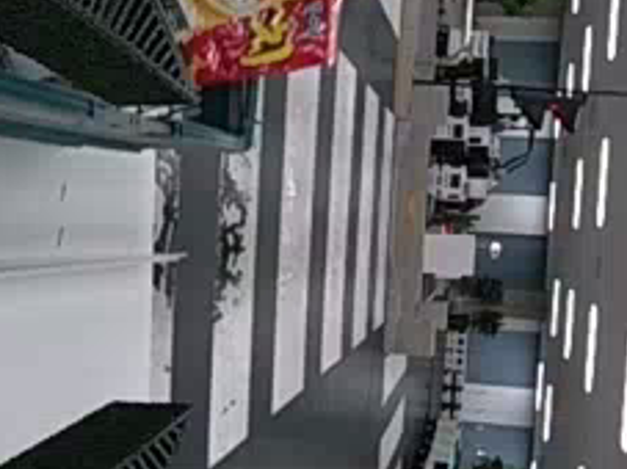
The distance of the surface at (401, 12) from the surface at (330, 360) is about 392.5 cm.
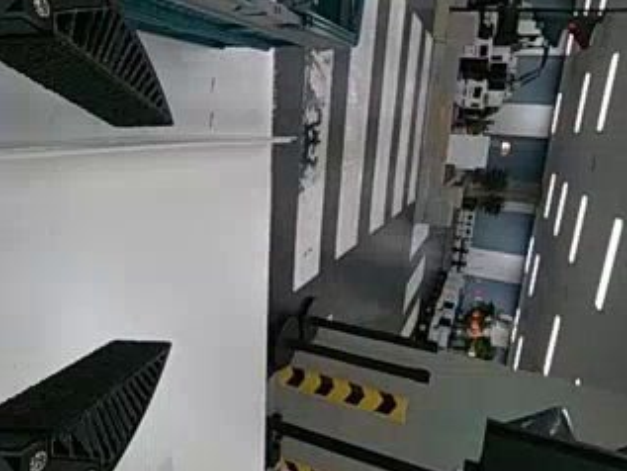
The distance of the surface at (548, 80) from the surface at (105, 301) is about 1481.3 cm.
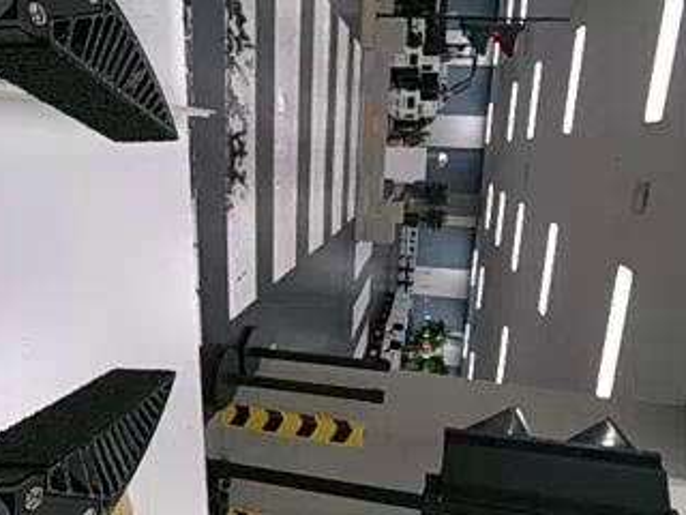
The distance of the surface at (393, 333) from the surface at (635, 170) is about 677.0 cm.
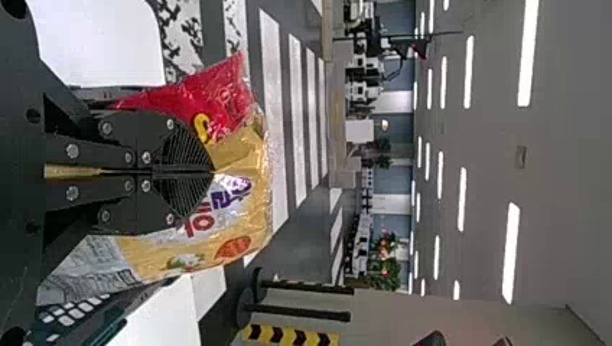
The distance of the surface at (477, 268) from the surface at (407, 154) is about 939.0 cm.
